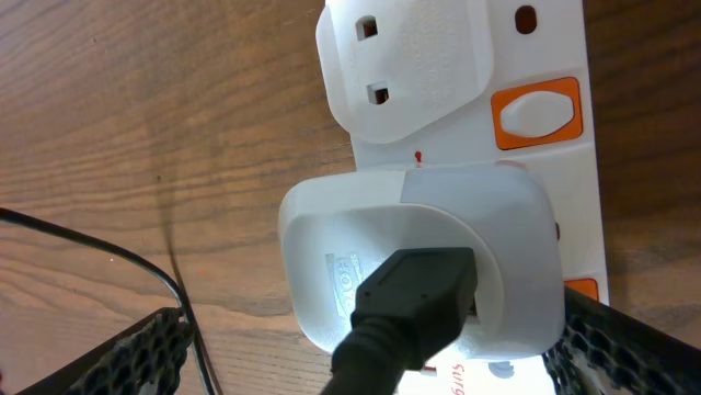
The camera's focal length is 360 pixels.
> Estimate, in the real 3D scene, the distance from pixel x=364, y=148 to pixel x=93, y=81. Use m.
About 0.180m
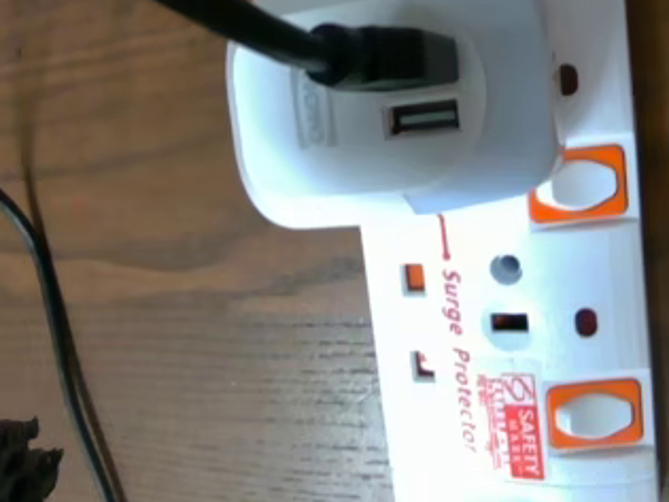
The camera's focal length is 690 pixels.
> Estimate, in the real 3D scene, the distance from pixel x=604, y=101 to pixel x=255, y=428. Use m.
About 0.151m
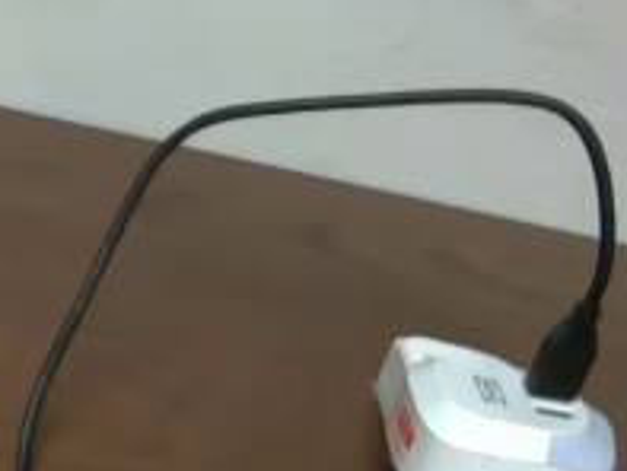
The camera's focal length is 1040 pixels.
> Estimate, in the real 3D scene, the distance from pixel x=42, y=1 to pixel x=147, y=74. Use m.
About 0.074m
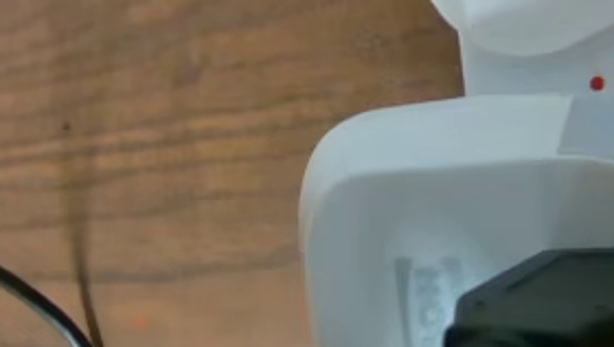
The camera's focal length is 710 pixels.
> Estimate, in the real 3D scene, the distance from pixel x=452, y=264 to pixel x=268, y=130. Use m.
About 0.094m
